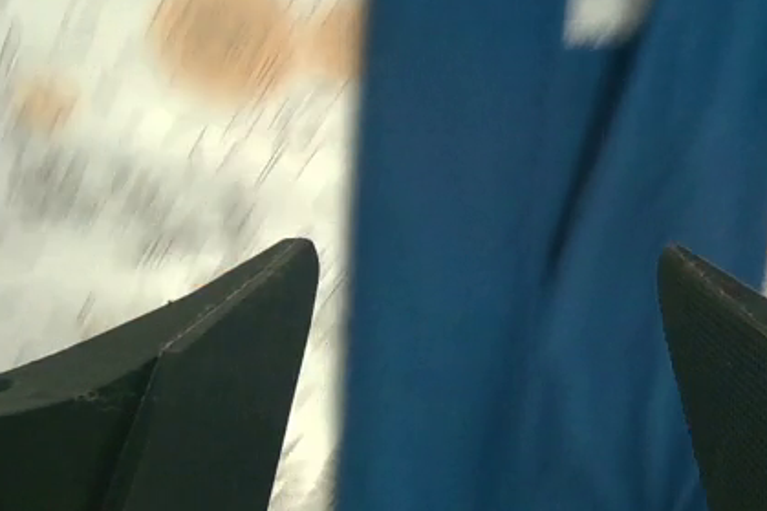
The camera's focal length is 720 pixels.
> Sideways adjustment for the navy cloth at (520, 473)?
Roughly 1.5 centimetres right.
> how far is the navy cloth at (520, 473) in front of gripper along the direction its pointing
1.1 centimetres.
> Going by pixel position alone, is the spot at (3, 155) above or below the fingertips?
The spot at (3, 155) appears above the fingertips in the picture.
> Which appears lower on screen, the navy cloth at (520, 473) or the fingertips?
In the photo, the navy cloth at (520, 473) appears lower than the fingertips.
